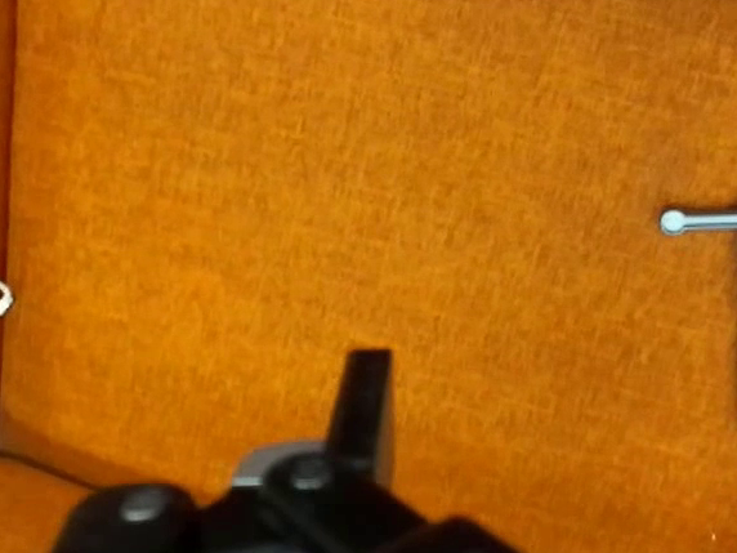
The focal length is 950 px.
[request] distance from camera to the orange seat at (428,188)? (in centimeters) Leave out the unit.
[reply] 59.7
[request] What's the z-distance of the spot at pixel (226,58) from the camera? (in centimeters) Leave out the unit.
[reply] 61.5
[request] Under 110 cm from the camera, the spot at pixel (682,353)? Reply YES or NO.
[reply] YES.
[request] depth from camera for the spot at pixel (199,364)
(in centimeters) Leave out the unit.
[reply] 69.2
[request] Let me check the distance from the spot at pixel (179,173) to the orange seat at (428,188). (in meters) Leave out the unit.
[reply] 0.172
